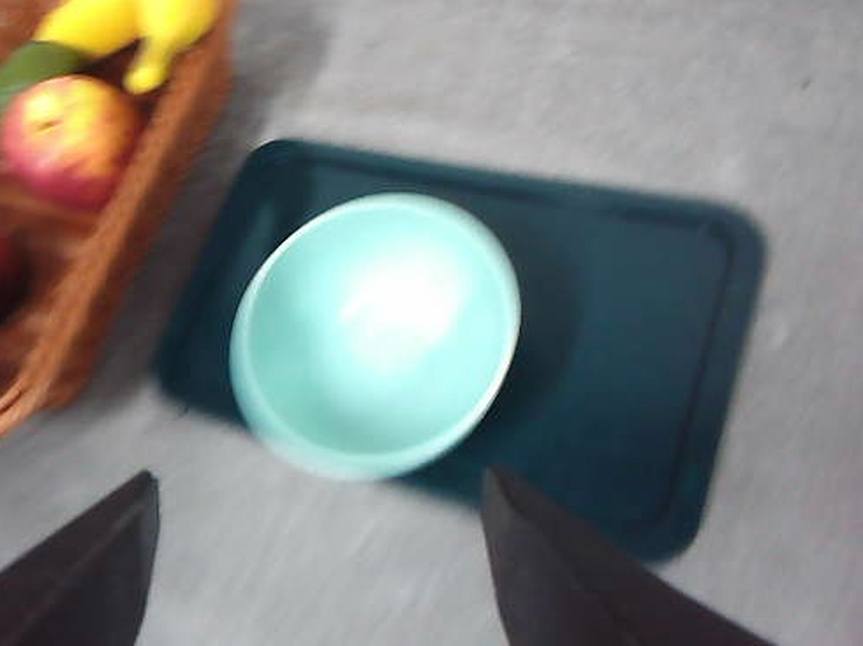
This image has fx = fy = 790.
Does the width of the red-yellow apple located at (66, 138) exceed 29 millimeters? yes
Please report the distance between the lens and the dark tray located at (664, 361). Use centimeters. 34.1 centimeters
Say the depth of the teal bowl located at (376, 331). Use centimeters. 38.8 centimeters
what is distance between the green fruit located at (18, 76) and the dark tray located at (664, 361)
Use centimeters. 37.3 centimeters
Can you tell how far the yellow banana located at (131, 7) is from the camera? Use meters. 0.441 meters
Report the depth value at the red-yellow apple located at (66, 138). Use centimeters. 41.8 centimeters
